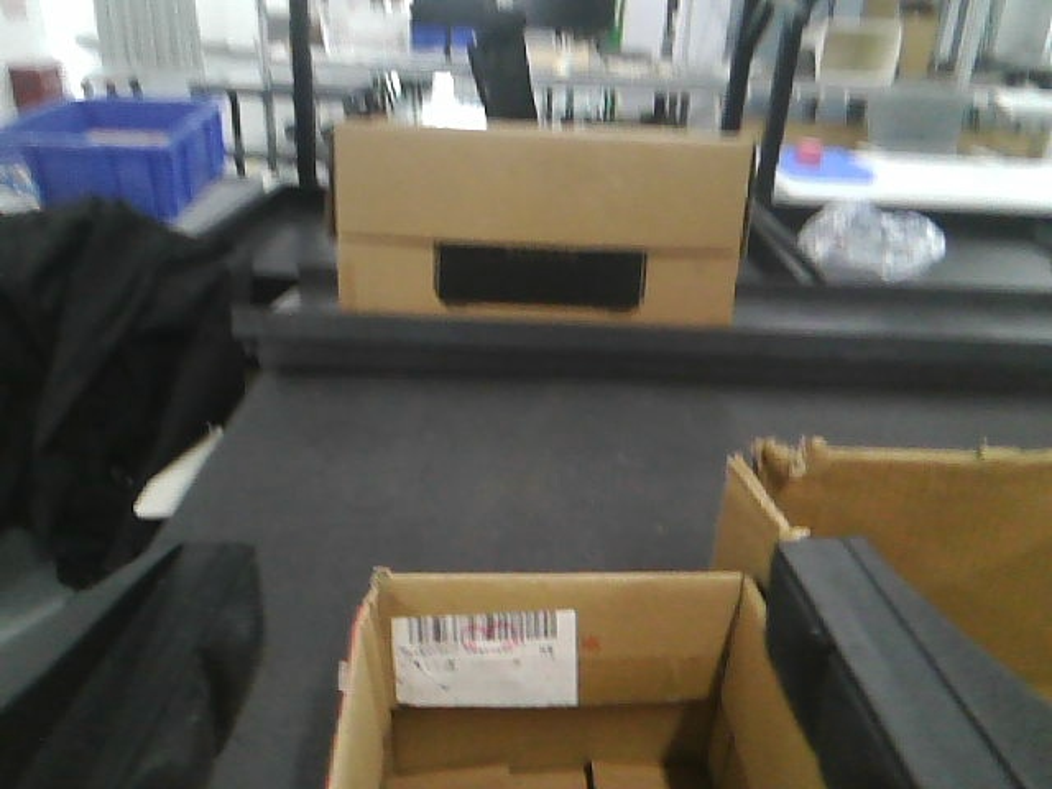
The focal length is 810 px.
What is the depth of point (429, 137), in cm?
83.9
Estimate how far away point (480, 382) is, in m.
0.932
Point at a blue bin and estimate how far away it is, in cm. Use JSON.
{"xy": [114, 148], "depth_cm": 136.3}
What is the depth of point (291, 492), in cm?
76.0
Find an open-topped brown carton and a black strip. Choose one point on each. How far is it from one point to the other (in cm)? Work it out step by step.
Open-topped brown carton: at (658, 633), depth ~ 44.3 cm
Black strip: at (541, 278), depth ~ 92.0 cm
Offset in the image plane ~ 24.5 cm
Depth offset = 92.0 - 44.3 = 47.7 cm
Total distance = sqrt(offset in the image plane**2 + depth offset**2) = sqrt(24.5**2 + 47.7**2) = 53.6 cm
